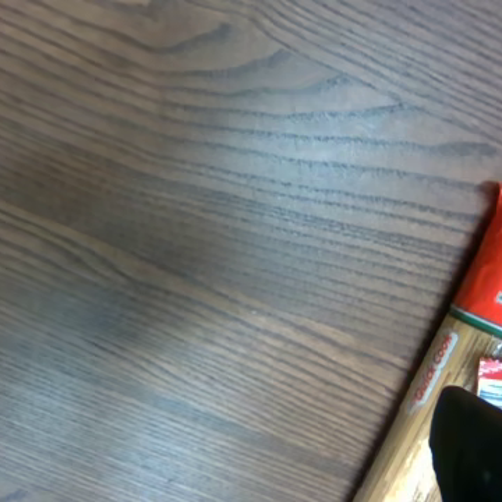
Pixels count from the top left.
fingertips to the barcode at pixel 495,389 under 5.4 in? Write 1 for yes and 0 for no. 0
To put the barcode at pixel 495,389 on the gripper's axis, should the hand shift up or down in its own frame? down
